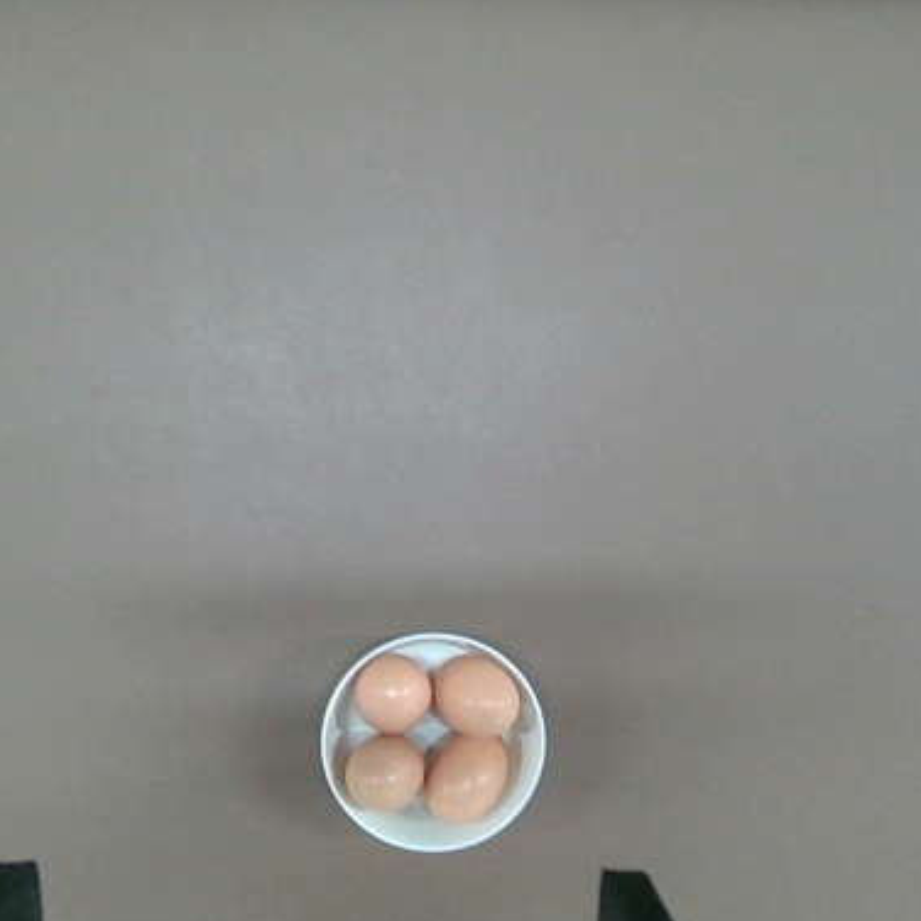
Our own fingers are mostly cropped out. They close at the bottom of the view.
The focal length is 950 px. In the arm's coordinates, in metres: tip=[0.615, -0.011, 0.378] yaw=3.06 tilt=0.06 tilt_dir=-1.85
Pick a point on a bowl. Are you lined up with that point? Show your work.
Bowl: at (410, 829)
Spot straight below the gripper: (358, 610)
Offset right in the image ~ 0.027 m
Offset up in the image ~ -0.116 m
Image right, in the arm's axes = (cos(yaw), sin(yaw)) = (cos(3.06), sin(3.06)) = (-0.997, 0.082)
Image up, in the arm's axes = (-sin(yaw), cos(yaw)) = (-0.082, -0.997)
Move = offset right * image right + offset up * image up = 0.027 * (-0.997, 0.082) + (-0.116) * (-0.082, -0.997) = (-0.017, 0.118) m
New position = tip + move = (0.615, -0.011) + (-0.017, 0.118) = (0.598, 0.107) m
Distance to move = sqrt((-0.017)**2 + 0.118**2) = 0.119 m
Lined up (within 0.02 m)? 0.119 >= 0.02, so no
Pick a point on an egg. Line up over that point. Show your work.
Egg: at (469, 772)
Spot straight below the gripper: (358, 610)
Offset right in the image ~ 0.058 m
Offset up in the image ~ -0.083 m
Image right, in the arm's axes = (cos(yaw), sin(yaw)) = (cos(3.06), sin(3.06)) = (-0.997, 0.082)
Image up, in the arm's axes = (-sin(yaw), cos(yaw)) = (-0.082, -0.997)
Move = offset right * image right + offset up * image up = 0.058 * (-0.997, 0.082) + (-0.083) * (-0.082, -0.997) = (-0.051, 0.088) m
New position = tip + move = (0.615, -0.011) + (-0.051, 0.088) = (0.564, 0.077) m
Distance to move = sqrt((-0.051)**2 + 0.088**2) = 0.102 m
Already lined up (within 0.02 m)? 0.102 >= 0.02, so no
